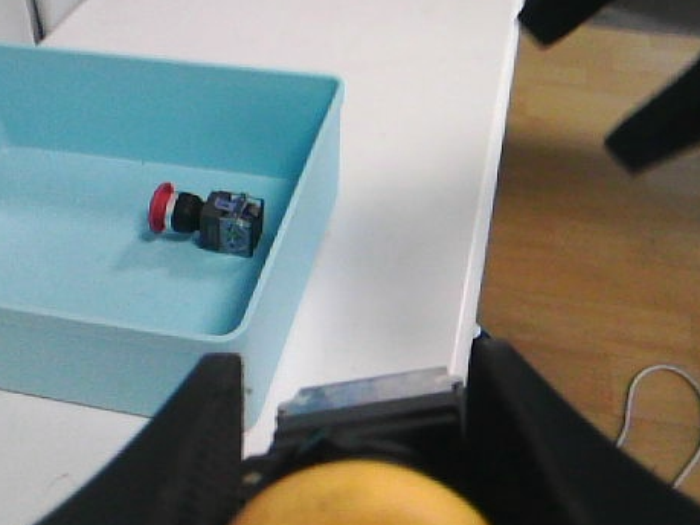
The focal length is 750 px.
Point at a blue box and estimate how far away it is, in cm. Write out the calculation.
Pixel: (32, 283)
Edges: (85, 404), (120, 57)
Apparent span = √((120 - 85)² + (404 - 57)²) = 349 px
Physical span ≈ 24.1 cm
Depth = focal length · physical span / apparent span = 750 · 24.1 / 349 = 51.8 cm
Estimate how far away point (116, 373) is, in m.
0.41
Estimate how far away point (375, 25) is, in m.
0.75
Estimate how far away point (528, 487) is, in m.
0.09
